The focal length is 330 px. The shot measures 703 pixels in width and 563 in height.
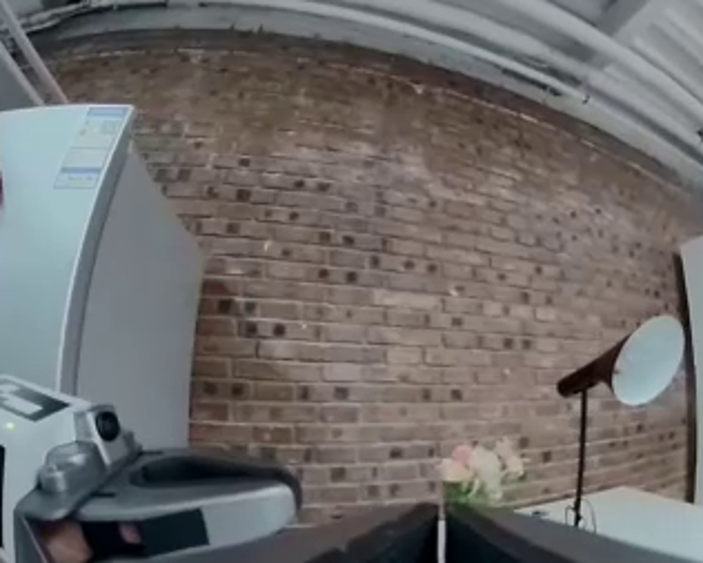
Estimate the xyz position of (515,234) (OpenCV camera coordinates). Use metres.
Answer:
(0.611, -0.194, 1.179)

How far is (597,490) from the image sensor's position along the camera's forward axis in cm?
91.1

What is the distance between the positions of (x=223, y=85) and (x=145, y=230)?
91.6 centimetres

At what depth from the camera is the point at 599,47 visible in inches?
41.07

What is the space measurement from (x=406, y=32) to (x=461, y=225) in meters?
0.828

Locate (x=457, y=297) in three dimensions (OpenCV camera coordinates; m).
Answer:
(0.347, 0.048, 1.077)

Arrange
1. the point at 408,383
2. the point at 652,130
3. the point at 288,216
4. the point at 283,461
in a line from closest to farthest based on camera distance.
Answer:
the point at 283,461 → the point at 408,383 → the point at 288,216 → the point at 652,130

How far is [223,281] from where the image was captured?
101.8 centimetres

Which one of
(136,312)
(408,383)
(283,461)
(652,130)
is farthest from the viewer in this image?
(652,130)

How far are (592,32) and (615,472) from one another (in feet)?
6.085

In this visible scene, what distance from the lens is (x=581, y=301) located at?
1138mm

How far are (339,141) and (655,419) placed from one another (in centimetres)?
178.6

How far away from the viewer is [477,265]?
3.677 feet

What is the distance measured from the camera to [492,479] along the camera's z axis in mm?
518

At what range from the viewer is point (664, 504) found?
2.114ft

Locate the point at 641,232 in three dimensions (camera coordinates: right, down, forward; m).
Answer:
(1.450, -0.309, 1.312)

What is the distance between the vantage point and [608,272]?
3.936 ft

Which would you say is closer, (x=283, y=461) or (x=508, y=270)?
(x=283, y=461)

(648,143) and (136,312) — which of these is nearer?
(136,312)

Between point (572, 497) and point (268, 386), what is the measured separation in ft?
3.797

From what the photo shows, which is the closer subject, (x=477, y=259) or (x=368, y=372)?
(x=368, y=372)

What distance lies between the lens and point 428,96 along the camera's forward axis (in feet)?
4.341

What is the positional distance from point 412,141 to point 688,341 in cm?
171.6
